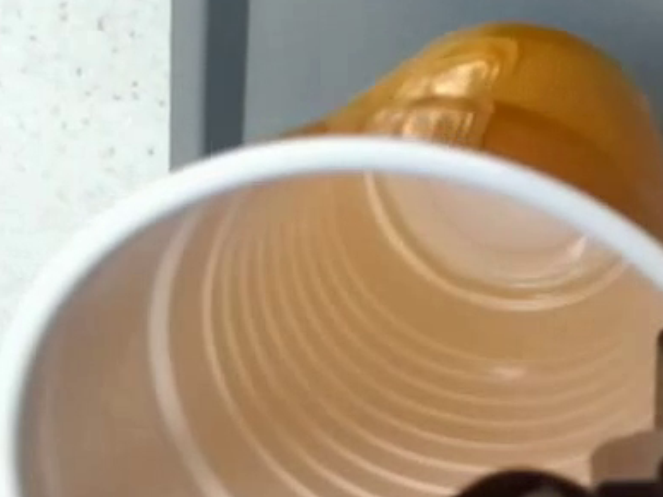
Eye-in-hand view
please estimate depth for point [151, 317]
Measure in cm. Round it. 18 cm.
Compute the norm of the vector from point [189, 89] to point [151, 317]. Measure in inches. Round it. 9 in.
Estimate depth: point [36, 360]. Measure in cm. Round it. 16 cm.
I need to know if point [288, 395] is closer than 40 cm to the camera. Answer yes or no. Yes.
